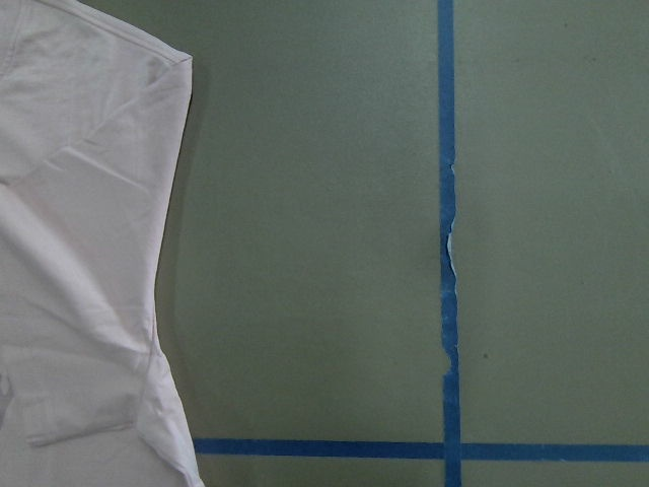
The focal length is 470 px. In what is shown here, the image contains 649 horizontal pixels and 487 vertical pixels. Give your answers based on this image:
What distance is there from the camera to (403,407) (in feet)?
0.94

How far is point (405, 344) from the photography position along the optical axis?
29.0 cm

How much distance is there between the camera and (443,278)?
29.1 centimetres

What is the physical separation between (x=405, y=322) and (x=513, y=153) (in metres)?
0.13

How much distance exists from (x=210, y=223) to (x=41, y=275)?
0.12 metres

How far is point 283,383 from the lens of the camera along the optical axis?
0.961ft

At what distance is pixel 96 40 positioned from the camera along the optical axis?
12.65 inches

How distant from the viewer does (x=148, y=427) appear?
284mm

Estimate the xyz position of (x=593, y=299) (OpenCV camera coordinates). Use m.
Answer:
(0.162, 0.035, 0.284)

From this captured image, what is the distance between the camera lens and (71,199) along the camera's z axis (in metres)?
0.31

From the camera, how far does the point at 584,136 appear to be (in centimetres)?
29.2

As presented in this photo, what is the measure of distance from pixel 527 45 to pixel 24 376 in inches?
15.20

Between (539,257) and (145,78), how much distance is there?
282 millimetres

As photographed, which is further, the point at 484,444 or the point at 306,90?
the point at 306,90

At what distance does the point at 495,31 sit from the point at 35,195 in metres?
0.32

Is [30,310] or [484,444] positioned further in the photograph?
[30,310]

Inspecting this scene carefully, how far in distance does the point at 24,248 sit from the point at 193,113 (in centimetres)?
14.3

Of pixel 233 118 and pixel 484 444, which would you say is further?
pixel 233 118

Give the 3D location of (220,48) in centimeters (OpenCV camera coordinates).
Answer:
(-7.1, -13.0, 31.5)

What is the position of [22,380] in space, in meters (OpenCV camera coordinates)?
(-0.194, 0.089, 0.300)

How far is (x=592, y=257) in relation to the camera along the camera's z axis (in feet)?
0.94
